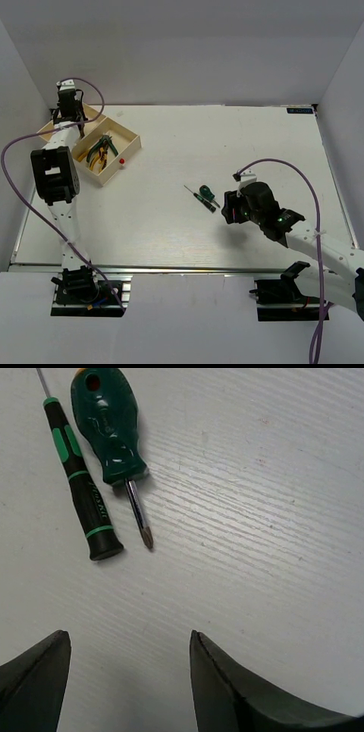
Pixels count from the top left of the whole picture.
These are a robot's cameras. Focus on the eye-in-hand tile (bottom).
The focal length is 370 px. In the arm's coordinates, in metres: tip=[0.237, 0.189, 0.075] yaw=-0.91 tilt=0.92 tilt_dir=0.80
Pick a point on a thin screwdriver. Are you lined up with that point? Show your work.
Thin screwdriver: pixel (76, 462)
Going straight down, the gripper lands at: (153, 631)
Offset right in the image ≈ -0.043 m
Offset up in the image ≈ 0.095 m
Image right, in the arm's axes = (cos(yaw), sin(yaw)) = (cos(-0.91), sin(-0.91)) = (0.614, -0.790)
Image up, in the arm's axes = (-sin(yaw), cos(yaw)) = (0.790, 0.614)
Move = offset right × image right + offset up × image up = -0.043 × (0.614, -0.790) + 0.095 × (0.790, 0.614) = (0.049, 0.092) m
Goal = tip + move = (0.237, 0.189) + (0.049, 0.092) = (0.286, 0.281) m
Length of the move = √(0.049² + 0.092²) = 0.104 m
Lined up (within 0.02 m)? 0.104 ≥ 0.02, so no
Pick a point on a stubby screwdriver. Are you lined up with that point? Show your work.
Stubby screwdriver: pixel (108, 439)
Going straight down, the gripper lands at: (153, 631)
Offset right in the image ≈ -0.020 m
Offset up in the image ≈ 0.100 m
Image right, in the arm's axes = (cos(yaw), sin(yaw)) = (cos(-0.91), sin(-0.91)) = (0.614, -0.790)
Image up, in the arm's axes = (-sin(yaw), cos(yaw)) = (0.790, 0.614)
Move = offset right × image right + offset up × image up = -0.020 × (0.614, -0.790) + 0.100 × (0.790, 0.614) = (0.067, 0.077) m
Goal = tip + move = (0.237, 0.189) + (0.067, 0.077) = (0.304, 0.266) m
Length of the move = √(0.067² + 0.077²) = 0.102 m
Lined up (within 0.02 m)? 0.102 ≥ 0.02, so no
